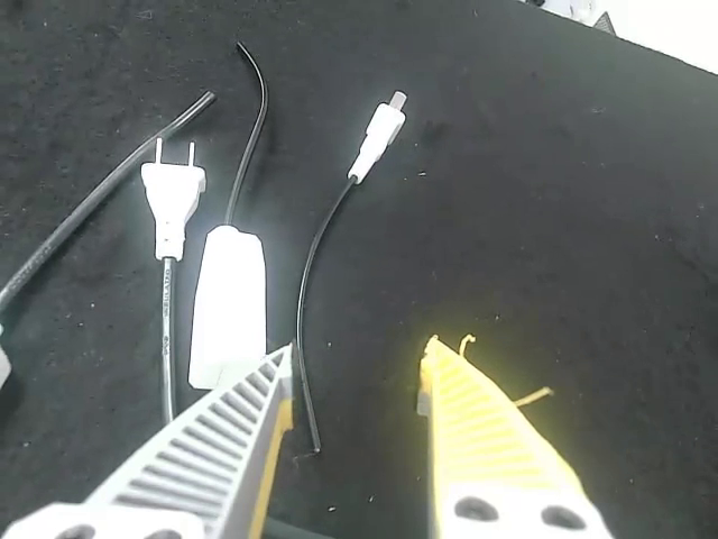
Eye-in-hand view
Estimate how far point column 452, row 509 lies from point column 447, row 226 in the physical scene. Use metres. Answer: 0.186 m
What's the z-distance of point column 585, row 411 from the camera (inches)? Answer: 8.5 in
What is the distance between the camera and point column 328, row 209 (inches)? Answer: 9.2 in
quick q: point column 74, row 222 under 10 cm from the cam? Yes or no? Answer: no
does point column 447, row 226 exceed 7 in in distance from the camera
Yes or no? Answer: yes
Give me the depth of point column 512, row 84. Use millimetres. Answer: 326 mm
